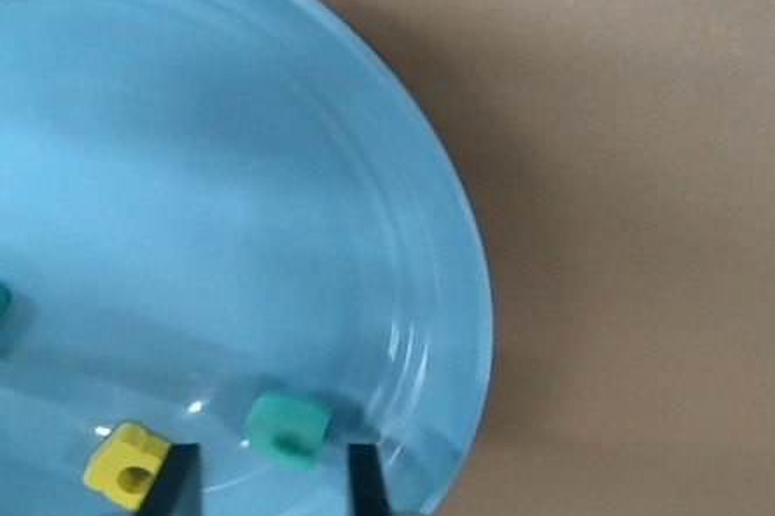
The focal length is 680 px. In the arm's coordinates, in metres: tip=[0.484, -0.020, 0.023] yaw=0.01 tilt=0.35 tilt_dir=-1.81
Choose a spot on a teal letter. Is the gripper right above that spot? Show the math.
Teal letter: at (286, 425)
Where the gripper would land: (281, 426)
Error right in the image ≈ 0.001 m
Error up in the image ≈ 0.000 m
Image right, in the arm's axes = (cos(yaw), sin(yaw)) = (cos(0.01), sin(0.01)) = (1.000, 0.010)
Image up, in the arm's axes = (-sin(yaw), cos(yaw)) = (-0.010, 1.000)
Move = error right * image right + error up * image up = 0.001 * (1.000, 0.010) + 0.000 * (-0.010, 1.000) = (0.001, 0.000) m
New position = tip + move = (0.484, -0.020) + (0.001, 0.000) = (0.485, -0.020) m
Distance to move = sqrt(0.001^2 + 0.000^2) = 0.001 m
Lined up (within 0.02 m)? 0.001 < 0.02, so yes
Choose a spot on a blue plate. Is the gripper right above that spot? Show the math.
Blue plate: at (326, 114)
Where the gripper would land: (281, 426)
Error right in the image ≈ 0.013 m
Error up in the image ≈ 0.084 m
Image right, in the arm's axes = (cos(yaw), sin(yaw)) = (cos(0.01), sin(0.01)) = (1.000, 0.010)
Image up, in the arm's axes = (-sin(yaw), cos(yaw)) = (-0.010, 1.000)
Move = error right * image right + error up * image up = 0.013 * (1.000, 0.010) + 0.084 * (-0.010, 1.000) = (0.012, 0.084) m
New position = tip + move = (0.484, -0.020) + (0.012, 0.084) = (0.496, 0.064) m
Distance to move = sqrt(0.012^2 + 0.084^2) = 0.085 m
Lined up (within 0.02 m)? 0.085 >= 0.02, so no
